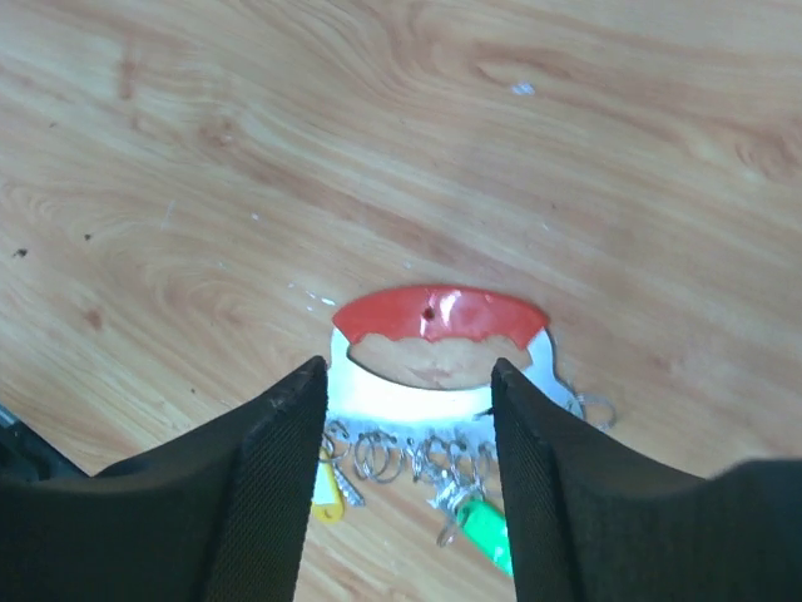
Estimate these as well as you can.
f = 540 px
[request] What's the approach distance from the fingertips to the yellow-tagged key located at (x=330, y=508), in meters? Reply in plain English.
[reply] The yellow-tagged key located at (x=330, y=508) lies ahead of the gripper tips, along the gripper axis, by 0.029 m.
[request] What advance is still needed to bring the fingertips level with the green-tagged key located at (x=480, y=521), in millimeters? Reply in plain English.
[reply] Moving straight along its axis, the tool tip reaches the level of the green-tagged key located at (x=480, y=521) after 11 mm.
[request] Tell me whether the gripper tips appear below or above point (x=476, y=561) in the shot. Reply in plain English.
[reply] In the shot, the gripper tips are above point (x=476, y=561).
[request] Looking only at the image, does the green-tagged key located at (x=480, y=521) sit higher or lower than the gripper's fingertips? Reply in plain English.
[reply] The green-tagged key located at (x=480, y=521) is lower in the image.
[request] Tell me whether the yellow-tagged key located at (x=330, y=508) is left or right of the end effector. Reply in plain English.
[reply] The lateral correction needed for the yellow-tagged key located at (x=330, y=508) is to the left.
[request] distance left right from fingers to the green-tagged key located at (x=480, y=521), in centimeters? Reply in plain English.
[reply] The arm's lateral step to align the jaws with the green-tagged key located at (x=480, y=521) is 3.2 cm right.
